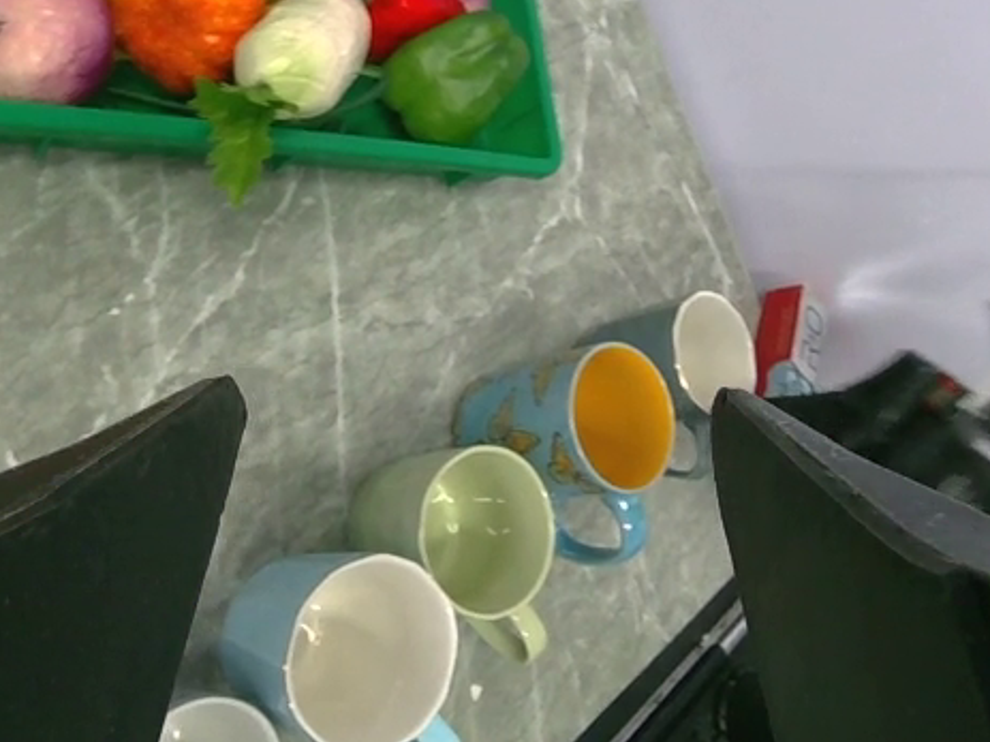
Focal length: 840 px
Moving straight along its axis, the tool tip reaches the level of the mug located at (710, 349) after 256 millimeters.
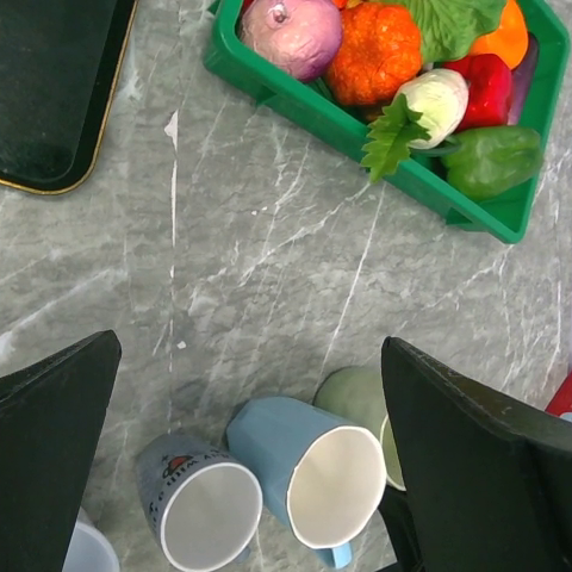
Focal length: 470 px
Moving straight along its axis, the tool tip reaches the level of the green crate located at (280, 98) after 254 millimeters.
